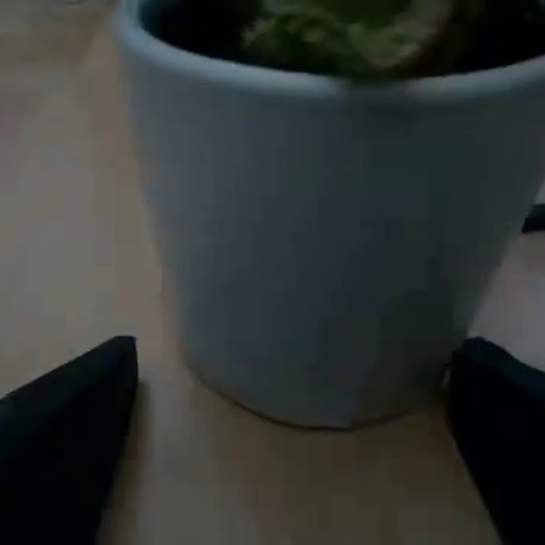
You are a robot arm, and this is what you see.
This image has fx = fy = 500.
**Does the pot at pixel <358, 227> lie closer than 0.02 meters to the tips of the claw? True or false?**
false

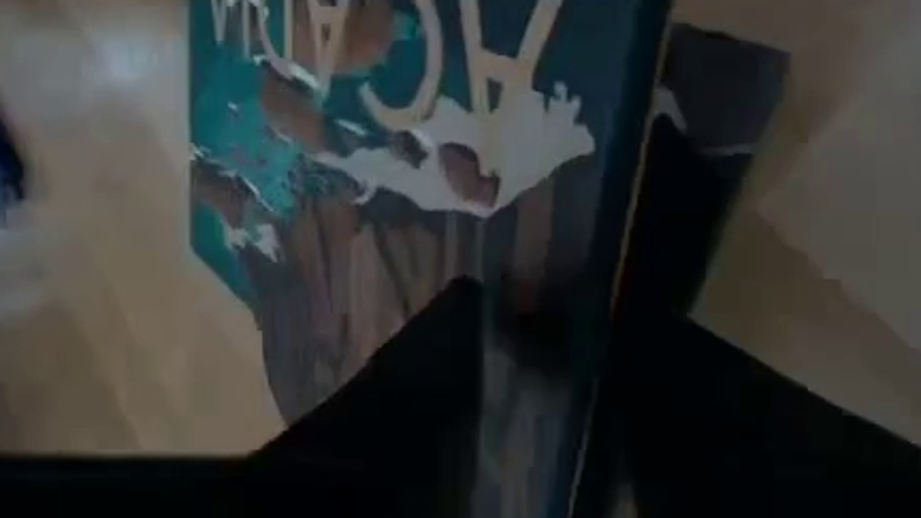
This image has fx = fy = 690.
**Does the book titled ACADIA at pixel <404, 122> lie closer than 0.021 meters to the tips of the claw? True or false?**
false

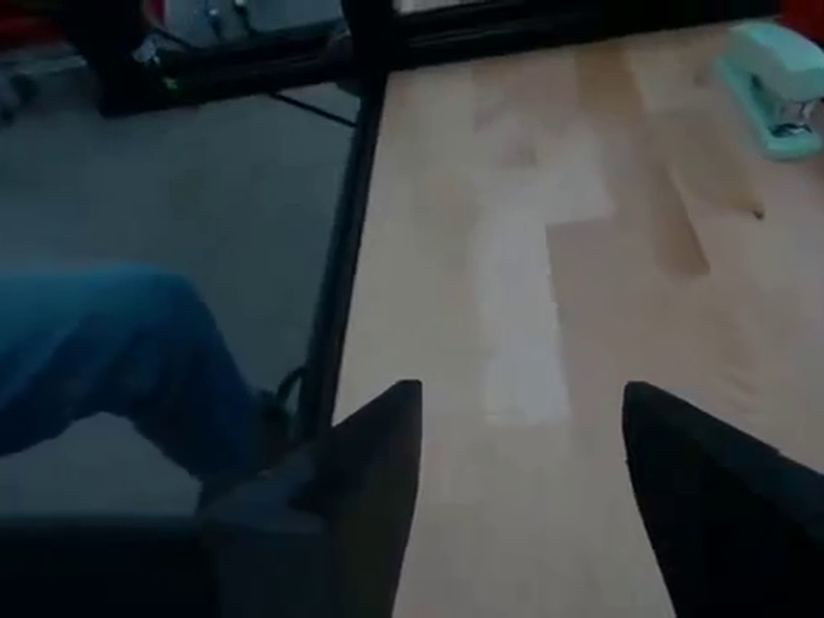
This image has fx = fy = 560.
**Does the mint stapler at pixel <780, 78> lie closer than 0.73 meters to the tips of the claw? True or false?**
true

